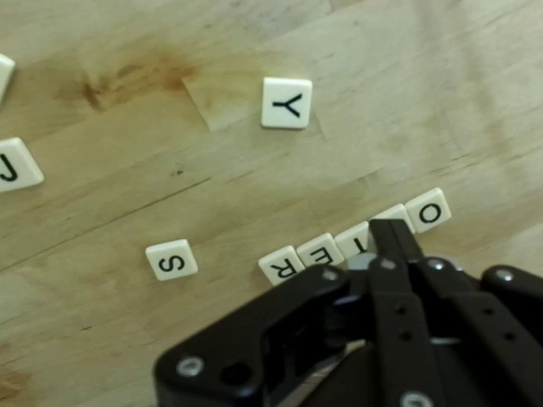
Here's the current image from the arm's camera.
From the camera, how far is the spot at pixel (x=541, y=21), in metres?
0.155
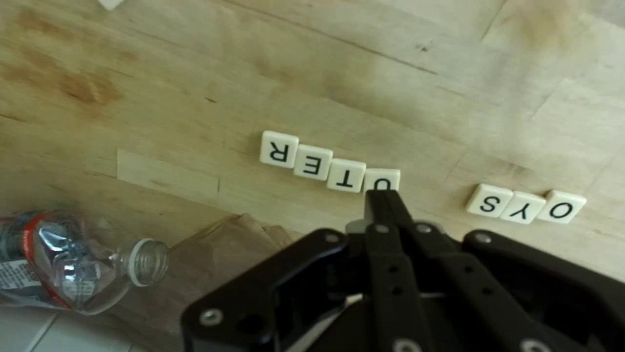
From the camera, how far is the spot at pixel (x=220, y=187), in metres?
0.211
